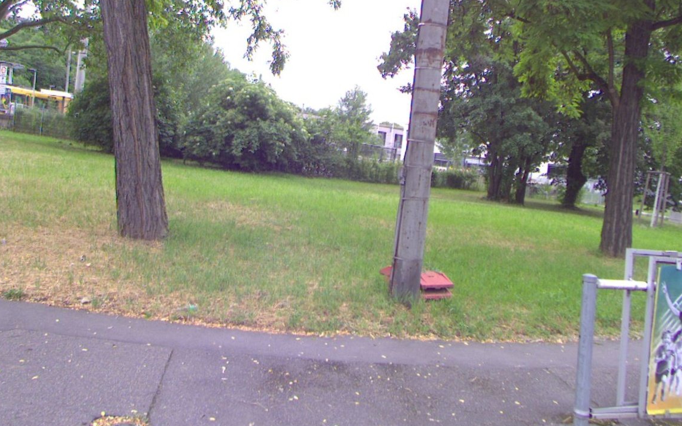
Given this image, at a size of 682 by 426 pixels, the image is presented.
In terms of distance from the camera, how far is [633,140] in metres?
11.3

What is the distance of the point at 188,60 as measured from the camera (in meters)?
25.0

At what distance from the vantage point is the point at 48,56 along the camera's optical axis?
28946mm

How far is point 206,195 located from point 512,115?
15.8m

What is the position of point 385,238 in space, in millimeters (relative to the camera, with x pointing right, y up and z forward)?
(703, -391, 9732)

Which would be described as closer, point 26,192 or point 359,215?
point 26,192

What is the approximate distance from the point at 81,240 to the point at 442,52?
14.6 ft

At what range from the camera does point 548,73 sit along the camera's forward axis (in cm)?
1317

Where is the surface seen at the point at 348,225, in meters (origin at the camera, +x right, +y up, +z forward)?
(0.12, -0.21, 11.00)

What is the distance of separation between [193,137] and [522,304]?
20.1 metres

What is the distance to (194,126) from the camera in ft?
80.7

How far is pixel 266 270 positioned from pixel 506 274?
325 cm

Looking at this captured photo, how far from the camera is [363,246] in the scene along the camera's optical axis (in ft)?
29.0

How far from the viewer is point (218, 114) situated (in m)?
24.8

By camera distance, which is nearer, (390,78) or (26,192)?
(26,192)

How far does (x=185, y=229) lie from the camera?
7722 millimetres

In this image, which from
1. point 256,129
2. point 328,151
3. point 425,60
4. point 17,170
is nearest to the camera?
point 425,60

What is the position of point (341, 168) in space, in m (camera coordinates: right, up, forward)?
(0.00, 2.19, 30.16)

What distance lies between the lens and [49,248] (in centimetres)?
612

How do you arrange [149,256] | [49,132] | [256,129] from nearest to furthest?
[149,256] < [256,129] < [49,132]

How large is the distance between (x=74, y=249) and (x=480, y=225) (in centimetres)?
1038

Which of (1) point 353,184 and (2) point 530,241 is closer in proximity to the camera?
(2) point 530,241

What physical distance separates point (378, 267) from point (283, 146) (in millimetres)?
16414
